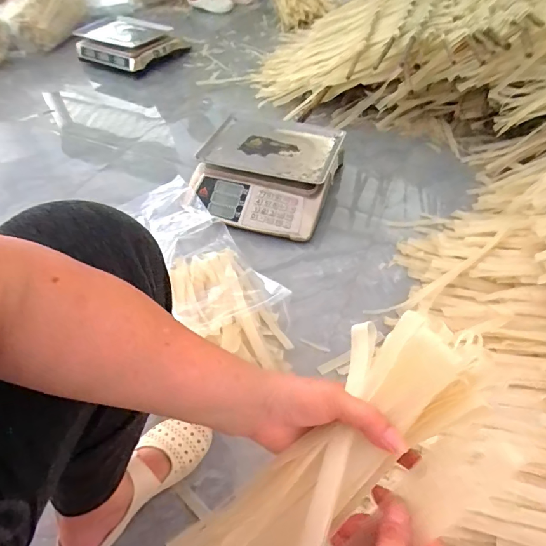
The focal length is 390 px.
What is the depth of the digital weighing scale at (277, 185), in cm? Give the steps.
Endpoints: (195, 155), (331, 185)
Real size ≈ 36.6 cm
Size in the image = √((331 − 195)² + (185 − 155)²) = 139 px
Depth = focal length × real size / size in the image = 390 × 36.6 / 139 = 102.7 cm
